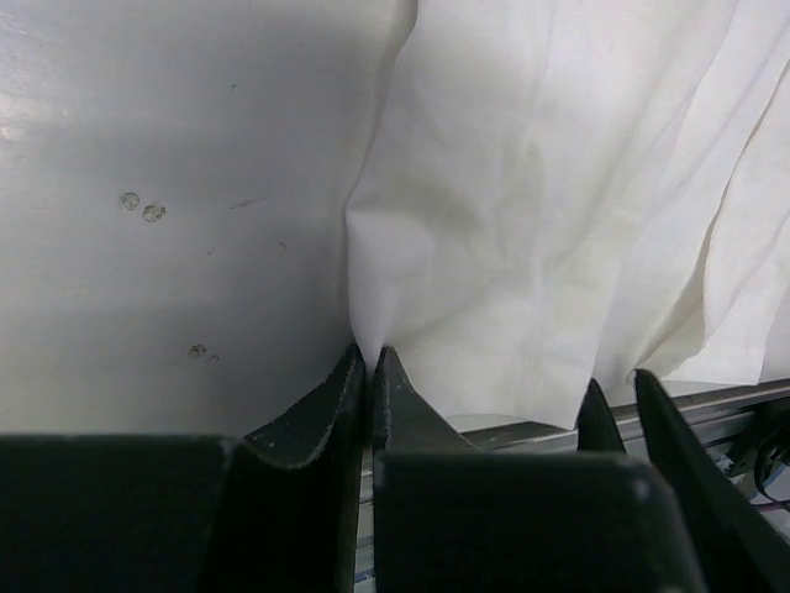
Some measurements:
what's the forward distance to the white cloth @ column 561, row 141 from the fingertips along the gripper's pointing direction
47 mm
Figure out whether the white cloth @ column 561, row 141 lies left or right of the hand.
right
